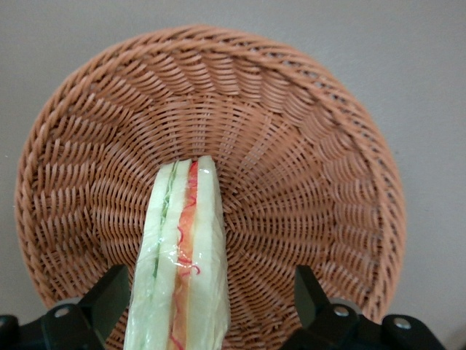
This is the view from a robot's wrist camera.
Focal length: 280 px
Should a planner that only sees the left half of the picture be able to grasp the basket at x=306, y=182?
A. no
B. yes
A
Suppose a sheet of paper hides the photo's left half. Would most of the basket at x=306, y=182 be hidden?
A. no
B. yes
A
